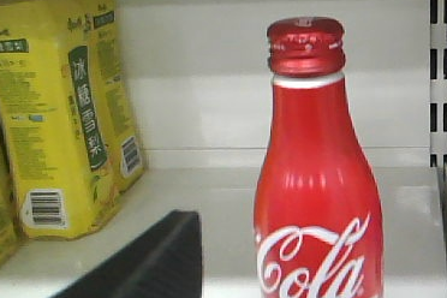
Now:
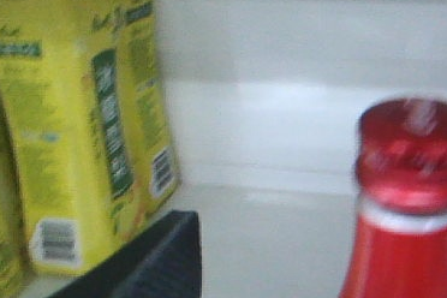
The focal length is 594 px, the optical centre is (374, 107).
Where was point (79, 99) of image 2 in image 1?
[60, 85]
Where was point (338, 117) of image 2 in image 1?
hidden
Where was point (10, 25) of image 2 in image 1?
[0, 26]
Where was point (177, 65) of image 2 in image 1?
[137, 65]
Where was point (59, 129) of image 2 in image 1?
[44, 110]
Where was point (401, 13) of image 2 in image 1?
[326, 8]
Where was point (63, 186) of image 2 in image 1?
[48, 161]
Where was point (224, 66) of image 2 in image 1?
[179, 63]
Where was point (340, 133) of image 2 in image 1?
hidden
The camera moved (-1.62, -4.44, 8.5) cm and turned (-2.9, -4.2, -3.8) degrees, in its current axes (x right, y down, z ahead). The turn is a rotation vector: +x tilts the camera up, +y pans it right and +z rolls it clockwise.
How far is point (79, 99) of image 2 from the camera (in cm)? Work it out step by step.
In image 1: (60, 85)
Lens distortion: small
Without the rotation = (60, 85) rotated by (2.9, 4.2, 3.8) degrees = (116, 37)
Disparity in y = 37 - 99 = -62 px
Pixels from centre = 37 - 107 = -70 px
Depth = (focal length · move down - pixels from centre · move ahead) / disparity = (594 · (-4.44) - (-70) · 8.5) / (-62) = (-2637.36 - (-595)) / (-62) = -2042.36 / (-62) = 32.9 cm
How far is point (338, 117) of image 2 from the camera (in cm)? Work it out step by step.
In image 1: hidden, so can't triangulate
Depth ≈ 44.6 cm
